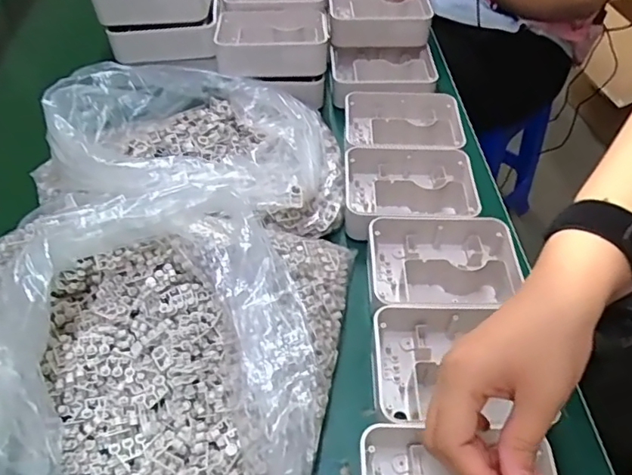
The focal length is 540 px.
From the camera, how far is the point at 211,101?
0.622 metres

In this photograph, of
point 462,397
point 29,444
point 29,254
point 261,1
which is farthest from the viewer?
point 261,1

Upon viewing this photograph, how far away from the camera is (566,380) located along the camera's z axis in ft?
0.866

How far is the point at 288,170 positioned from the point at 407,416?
244mm

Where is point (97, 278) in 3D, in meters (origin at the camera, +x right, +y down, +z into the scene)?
(-0.182, 0.034, 0.450)

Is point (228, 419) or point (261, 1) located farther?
point (261, 1)

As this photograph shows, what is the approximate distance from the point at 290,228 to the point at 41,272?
22.1 centimetres

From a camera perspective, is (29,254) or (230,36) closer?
(29,254)

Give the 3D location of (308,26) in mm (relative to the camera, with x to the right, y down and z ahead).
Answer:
(-8, -248, 639)

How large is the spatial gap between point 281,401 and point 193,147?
13.24 inches

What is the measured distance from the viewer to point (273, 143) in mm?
554

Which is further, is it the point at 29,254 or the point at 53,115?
the point at 53,115

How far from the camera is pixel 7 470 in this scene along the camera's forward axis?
0.291 metres

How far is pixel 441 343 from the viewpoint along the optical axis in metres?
0.457

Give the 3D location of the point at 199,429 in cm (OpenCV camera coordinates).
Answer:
(-8.1, 13.4, 37.7)

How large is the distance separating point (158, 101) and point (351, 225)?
0.871ft

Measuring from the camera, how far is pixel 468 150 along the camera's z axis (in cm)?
56.2

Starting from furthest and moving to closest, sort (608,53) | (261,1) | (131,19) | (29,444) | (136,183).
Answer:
(608,53) > (261,1) > (131,19) > (136,183) > (29,444)

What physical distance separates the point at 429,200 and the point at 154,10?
1.182 feet

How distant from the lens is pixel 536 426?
0.864 ft

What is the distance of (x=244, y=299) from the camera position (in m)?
0.392

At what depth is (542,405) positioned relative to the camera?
0.264 meters

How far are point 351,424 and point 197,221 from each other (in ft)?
0.642
